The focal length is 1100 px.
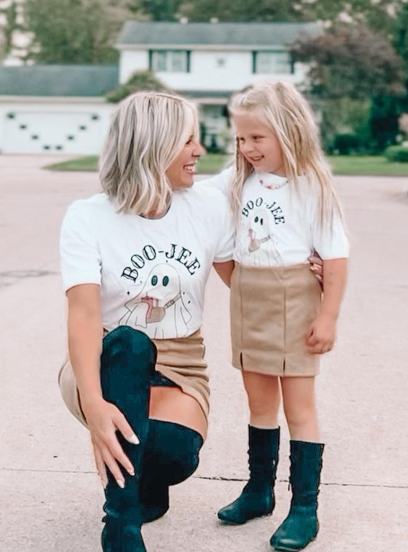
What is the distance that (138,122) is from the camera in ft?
10.8

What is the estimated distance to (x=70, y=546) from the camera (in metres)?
3.50

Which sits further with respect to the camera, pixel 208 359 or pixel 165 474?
pixel 208 359

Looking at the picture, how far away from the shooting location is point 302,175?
3.54 metres

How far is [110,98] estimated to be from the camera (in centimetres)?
5413

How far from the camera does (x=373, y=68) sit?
5051 centimetres

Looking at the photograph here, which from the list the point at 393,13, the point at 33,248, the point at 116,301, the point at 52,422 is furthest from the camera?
the point at 393,13

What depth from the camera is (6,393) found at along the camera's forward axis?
5.63 metres

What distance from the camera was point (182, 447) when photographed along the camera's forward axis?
11.0 ft

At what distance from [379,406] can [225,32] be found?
5435 centimetres

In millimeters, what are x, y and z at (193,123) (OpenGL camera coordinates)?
(-33, 466, -3363)

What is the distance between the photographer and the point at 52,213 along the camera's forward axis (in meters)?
18.5

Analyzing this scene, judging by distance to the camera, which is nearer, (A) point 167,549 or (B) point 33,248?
(A) point 167,549

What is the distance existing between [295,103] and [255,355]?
32.0 inches

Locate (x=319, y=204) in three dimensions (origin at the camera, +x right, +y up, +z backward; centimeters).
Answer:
(37, 23, -348)

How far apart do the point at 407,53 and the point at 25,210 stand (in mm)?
43703

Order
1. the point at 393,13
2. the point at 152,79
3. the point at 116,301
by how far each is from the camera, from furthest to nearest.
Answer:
1. the point at 393,13
2. the point at 152,79
3. the point at 116,301

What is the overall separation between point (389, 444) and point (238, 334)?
1523 mm

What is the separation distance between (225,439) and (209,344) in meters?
2.26

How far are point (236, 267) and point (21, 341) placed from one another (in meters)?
3.75

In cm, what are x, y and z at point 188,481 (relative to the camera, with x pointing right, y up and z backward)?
(-6, -78, -421)

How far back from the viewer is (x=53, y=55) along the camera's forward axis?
74.5 meters

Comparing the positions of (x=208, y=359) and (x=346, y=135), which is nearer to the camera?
(x=208, y=359)
